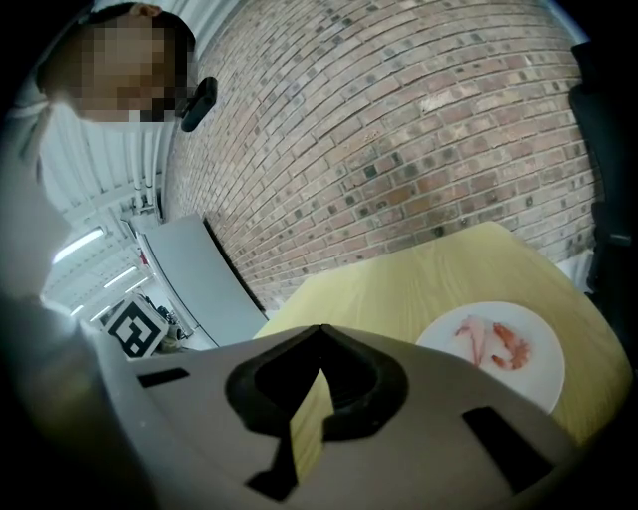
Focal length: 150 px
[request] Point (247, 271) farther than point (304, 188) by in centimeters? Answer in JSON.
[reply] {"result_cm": 61.3}
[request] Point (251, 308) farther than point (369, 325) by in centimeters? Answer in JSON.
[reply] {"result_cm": 108.7}
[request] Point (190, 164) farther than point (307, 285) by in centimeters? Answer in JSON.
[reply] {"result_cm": 45.0}
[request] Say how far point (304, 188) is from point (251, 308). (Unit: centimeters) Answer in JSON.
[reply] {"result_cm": 119.8}
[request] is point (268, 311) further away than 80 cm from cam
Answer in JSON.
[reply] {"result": true}
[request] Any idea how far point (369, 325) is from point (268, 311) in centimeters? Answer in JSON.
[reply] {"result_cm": 141.2}
